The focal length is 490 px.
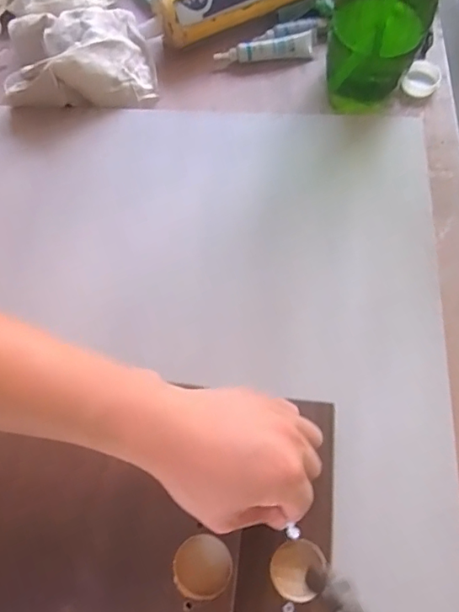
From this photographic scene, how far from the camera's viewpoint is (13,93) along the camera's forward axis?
1.577ft

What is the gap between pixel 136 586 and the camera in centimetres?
30.9

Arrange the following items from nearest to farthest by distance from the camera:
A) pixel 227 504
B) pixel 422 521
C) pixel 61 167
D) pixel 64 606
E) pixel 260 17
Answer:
pixel 227 504
pixel 64 606
pixel 422 521
pixel 61 167
pixel 260 17

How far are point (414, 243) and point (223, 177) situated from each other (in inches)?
7.18

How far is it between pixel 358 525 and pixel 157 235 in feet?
0.964

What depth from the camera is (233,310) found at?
1.361 feet

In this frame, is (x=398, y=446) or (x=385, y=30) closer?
(x=398, y=446)

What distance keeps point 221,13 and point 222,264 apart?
292mm

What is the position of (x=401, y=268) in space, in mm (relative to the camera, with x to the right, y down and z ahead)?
(148, -32, 426)

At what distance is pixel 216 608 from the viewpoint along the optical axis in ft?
0.998

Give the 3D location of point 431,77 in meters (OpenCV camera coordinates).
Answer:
(0.211, -0.239, 0.525)

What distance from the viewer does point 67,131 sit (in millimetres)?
493

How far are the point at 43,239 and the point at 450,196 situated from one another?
0.388 m

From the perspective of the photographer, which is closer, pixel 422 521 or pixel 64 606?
pixel 64 606

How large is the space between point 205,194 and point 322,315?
157mm

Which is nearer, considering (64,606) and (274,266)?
(64,606)

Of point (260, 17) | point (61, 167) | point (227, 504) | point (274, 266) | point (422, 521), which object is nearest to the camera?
point (227, 504)

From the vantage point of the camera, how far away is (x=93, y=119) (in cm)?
49.8

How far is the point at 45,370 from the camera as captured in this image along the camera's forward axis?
0.827 feet

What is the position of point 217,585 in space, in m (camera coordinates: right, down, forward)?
(-0.008, 0.180, 0.309)

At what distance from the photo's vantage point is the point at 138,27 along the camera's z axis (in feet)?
1.729

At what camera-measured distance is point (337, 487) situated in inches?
14.77

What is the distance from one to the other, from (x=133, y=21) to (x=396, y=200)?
13.34 inches
